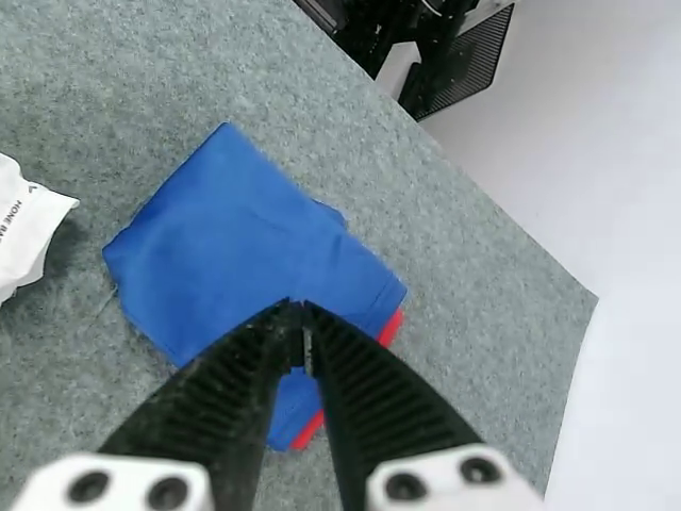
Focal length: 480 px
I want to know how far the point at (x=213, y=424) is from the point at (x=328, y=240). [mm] 263 millimetres
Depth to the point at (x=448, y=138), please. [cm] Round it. 107 centimetres
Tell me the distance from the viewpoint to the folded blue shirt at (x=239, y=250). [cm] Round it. 32 centimetres
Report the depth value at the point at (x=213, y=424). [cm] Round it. 9 centimetres
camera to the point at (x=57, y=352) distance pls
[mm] 285 millimetres
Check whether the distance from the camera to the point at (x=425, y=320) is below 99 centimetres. yes
